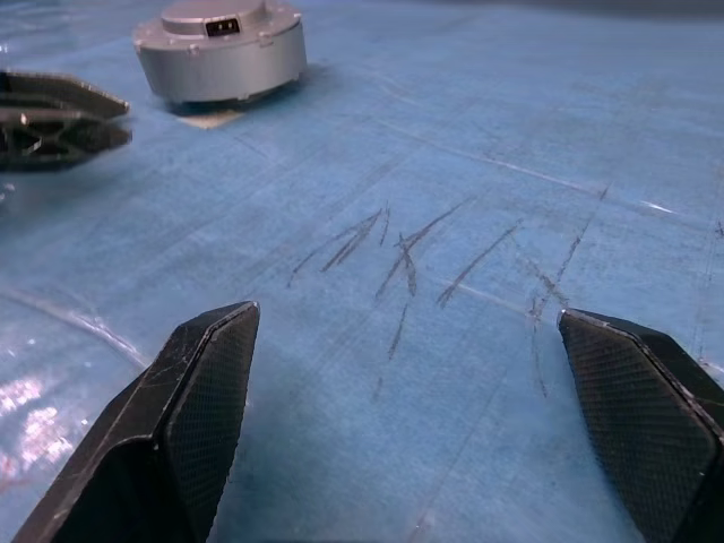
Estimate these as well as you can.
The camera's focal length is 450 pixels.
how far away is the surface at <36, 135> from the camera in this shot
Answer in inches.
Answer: 6.8 in.
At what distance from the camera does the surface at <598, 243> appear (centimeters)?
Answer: 14.1 cm.
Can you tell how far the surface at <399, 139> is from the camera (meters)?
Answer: 0.202 m.
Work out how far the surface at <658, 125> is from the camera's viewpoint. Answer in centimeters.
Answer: 19.5 cm.
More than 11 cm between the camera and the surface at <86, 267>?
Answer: Yes.
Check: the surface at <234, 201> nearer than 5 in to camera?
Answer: No.
